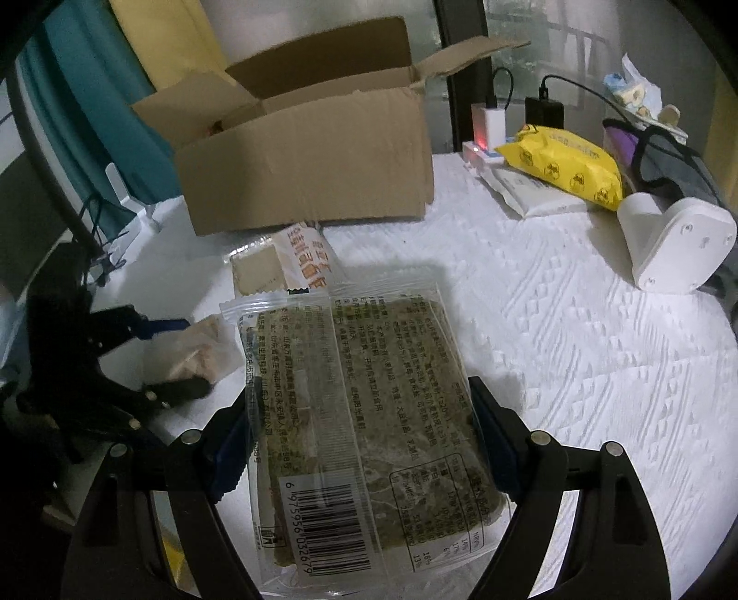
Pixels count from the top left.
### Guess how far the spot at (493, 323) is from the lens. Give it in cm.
18.0

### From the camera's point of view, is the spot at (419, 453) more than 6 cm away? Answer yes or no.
Yes

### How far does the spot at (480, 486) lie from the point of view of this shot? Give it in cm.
7.2

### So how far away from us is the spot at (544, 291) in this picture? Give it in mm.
183

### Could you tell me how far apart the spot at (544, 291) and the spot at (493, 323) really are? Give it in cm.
5.3

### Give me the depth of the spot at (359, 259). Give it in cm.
24.9

